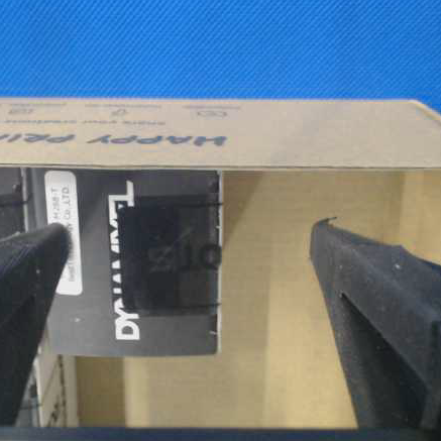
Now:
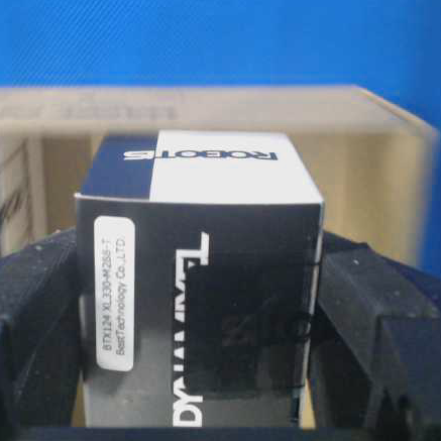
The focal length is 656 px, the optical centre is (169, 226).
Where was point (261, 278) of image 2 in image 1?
moved
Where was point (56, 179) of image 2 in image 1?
hidden
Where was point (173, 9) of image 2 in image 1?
[220, 14]
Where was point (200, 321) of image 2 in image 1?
moved
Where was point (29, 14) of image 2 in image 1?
[53, 16]
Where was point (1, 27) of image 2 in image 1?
[19, 31]
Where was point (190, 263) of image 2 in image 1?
moved
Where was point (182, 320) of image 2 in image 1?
moved
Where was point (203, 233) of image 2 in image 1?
moved
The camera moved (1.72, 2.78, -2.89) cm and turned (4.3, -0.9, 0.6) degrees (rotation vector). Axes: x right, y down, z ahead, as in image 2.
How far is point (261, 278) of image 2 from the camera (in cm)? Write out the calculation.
In image 1: it moved, so can't triangulate
Estimated depth ≈ 12.4 cm
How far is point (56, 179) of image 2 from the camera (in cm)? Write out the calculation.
In image 1: hidden, so can't triangulate
Estimated depth ≈ 25.7 cm
